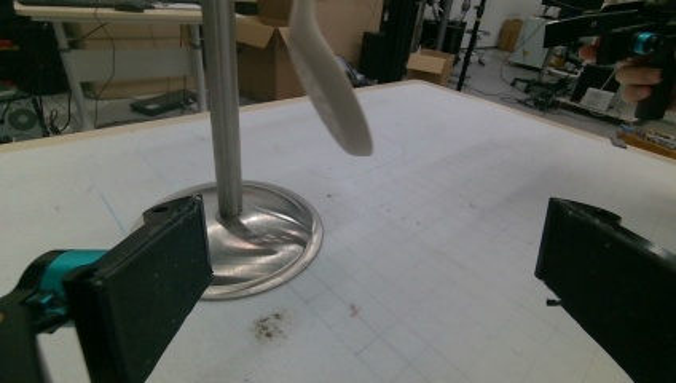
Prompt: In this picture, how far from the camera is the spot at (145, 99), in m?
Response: I'd estimate 2.165m.

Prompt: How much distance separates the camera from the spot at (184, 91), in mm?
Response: Roughly 2247mm from the viewpoint.

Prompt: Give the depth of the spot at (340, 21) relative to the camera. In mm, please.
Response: Around 2859mm.

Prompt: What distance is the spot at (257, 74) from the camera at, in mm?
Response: Maybe 2250mm.

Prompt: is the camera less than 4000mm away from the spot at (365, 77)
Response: yes

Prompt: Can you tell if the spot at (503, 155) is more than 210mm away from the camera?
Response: yes

